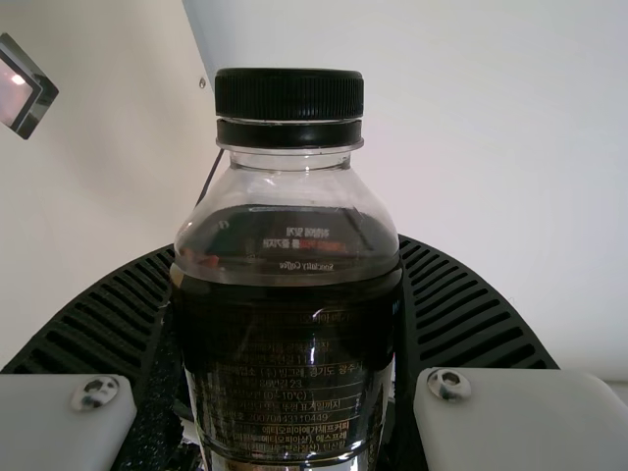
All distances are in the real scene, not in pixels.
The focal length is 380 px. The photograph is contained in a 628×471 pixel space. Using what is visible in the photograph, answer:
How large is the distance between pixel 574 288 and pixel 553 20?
0.593 m

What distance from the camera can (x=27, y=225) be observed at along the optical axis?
1.084ft

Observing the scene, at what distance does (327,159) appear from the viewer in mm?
95

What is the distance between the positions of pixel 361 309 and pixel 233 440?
4.8 centimetres

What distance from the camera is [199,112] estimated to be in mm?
571

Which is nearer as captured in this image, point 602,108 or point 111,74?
point 111,74

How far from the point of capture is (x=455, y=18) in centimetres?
45.7

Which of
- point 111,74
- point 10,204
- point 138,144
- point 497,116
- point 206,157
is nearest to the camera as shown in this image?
point 10,204

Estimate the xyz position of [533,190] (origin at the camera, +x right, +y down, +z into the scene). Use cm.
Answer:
(36.3, -6.3, 63.0)

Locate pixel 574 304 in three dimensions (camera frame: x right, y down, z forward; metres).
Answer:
(0.591, 0.172, 0.860)

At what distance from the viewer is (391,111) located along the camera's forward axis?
55.8 cm

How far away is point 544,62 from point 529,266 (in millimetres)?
440

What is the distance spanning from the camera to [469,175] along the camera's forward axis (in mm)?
625

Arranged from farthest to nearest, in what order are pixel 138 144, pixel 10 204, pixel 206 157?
pixel 206 157 > pixel 138 144 > pixel 10 204

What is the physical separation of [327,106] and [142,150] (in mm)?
432

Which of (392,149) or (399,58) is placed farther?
(392,149)

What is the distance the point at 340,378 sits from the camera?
92 mm

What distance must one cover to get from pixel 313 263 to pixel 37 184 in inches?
13.46

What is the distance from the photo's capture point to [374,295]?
91 mm

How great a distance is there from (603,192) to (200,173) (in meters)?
0.658

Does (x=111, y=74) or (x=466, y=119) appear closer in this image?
(x=111, y=74)

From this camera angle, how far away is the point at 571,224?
0.673 m

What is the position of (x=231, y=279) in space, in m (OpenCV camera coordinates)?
(-0.019, 0.011, 0.087)
